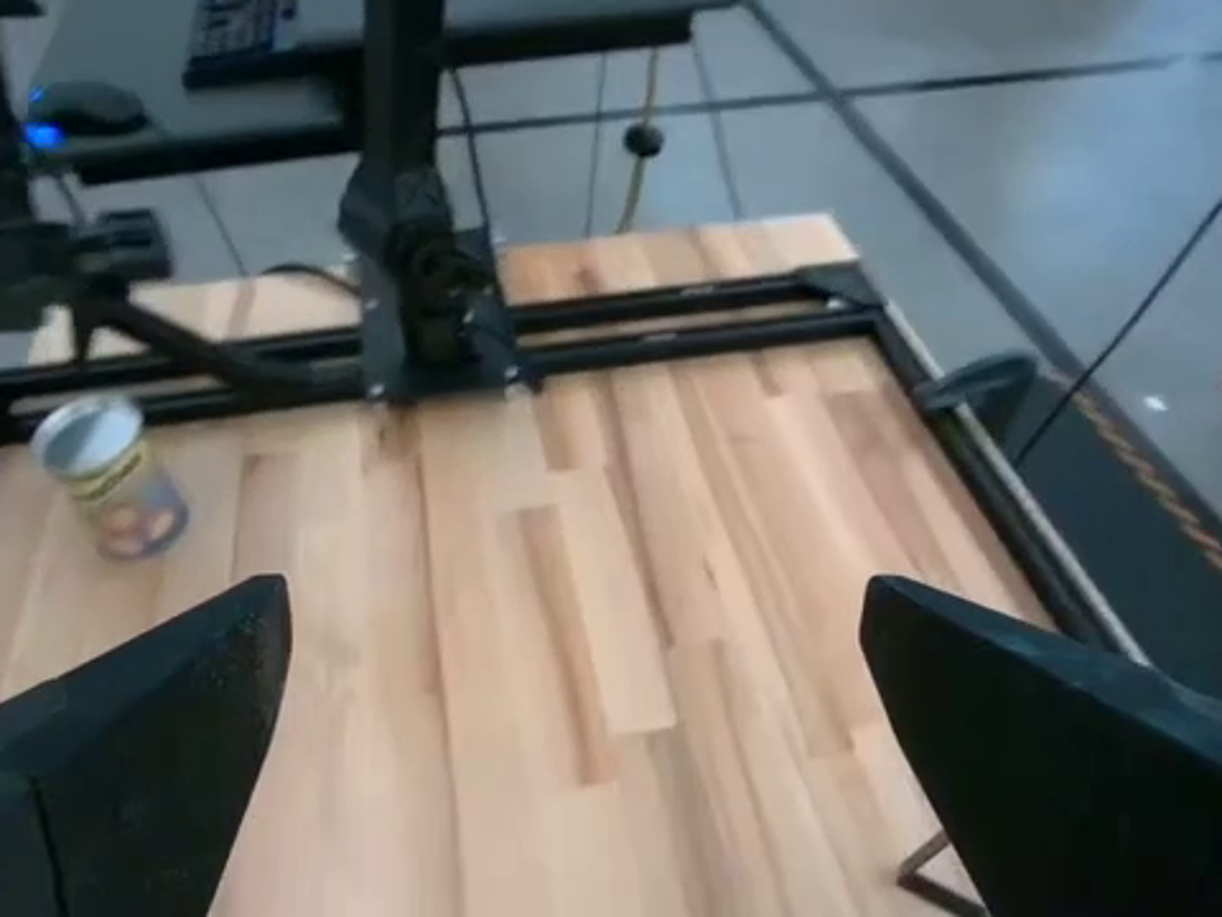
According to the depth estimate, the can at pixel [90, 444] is 52.8 cm from the camera.
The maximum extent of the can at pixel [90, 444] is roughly 11.6 cm.
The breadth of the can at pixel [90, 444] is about 5.7 cm.
